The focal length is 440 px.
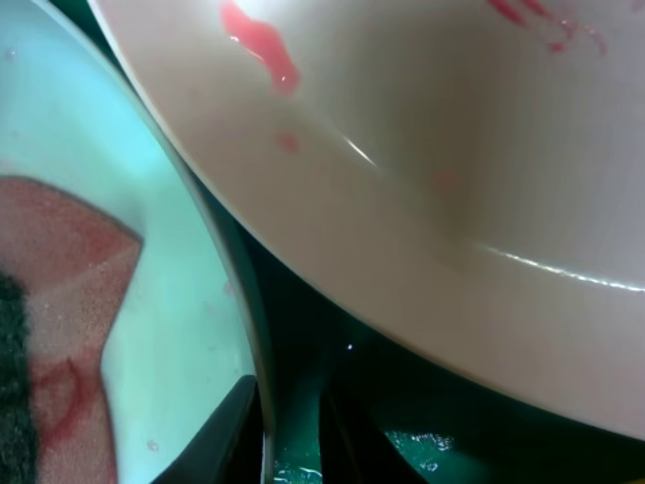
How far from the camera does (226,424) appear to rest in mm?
69

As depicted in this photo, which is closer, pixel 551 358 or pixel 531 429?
pixel 551 358

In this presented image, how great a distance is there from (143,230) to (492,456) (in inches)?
3.56

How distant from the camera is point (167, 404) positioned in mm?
109

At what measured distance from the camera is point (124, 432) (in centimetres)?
11.5

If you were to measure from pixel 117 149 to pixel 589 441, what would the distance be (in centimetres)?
11.3

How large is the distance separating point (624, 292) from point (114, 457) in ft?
0.415

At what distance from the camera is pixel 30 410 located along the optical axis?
100 millimetres

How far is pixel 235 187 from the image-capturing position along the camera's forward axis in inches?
2.69

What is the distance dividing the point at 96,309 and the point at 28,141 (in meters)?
0.045

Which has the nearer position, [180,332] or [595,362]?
[595,362]

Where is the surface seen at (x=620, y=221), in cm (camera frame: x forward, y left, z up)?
(7.2, -4.7, 0.3)

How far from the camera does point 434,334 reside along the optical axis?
0.067 metres

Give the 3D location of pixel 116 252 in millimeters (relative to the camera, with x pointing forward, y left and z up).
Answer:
(99, 49, -2)

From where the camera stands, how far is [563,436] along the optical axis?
8.8 cm

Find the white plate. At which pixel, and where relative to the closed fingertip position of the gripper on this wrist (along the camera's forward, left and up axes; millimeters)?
[469,135], offset (-20, -32, 52)

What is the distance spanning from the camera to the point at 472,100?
0.238 feet
